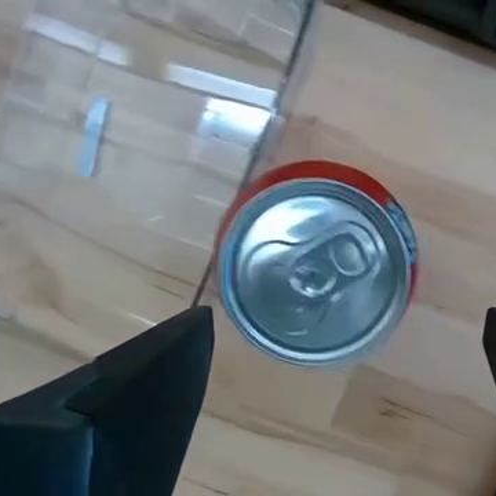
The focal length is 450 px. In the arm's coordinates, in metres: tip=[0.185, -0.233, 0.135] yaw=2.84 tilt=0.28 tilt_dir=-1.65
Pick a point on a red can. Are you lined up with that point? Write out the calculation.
Red can: at (318, 259)
Where the gripper would land: (348, 306)
Gap right in the picture ≈ -0.009 m
Gap up in the picture ≈ 0.014 m
Picture right, in the arm's axes = (cos(yaw), sin(yaw)) = (cos(2.84), sin(2.84)) = (-0.955, 0.297)
Picture up, in the arm's axes = (-sin(yaw), cos(yaw)) = (-0.297, -0.955)
Move = gap right × picture right + gap up × picture up = -0.009 × (-0.955, 0.297) + 0.014 × (-0.297, -0.955) = (0.004, -0.016) m
New position = tip + move = (0.185, -0.233) + (0.004, -0.016) = (0.189, -0.249) m
Distance to move = √(0.004² + (-0.016)²) = 0.016 m
Lined up (within 0.02 m)? 0.016 < 0.02, so yes
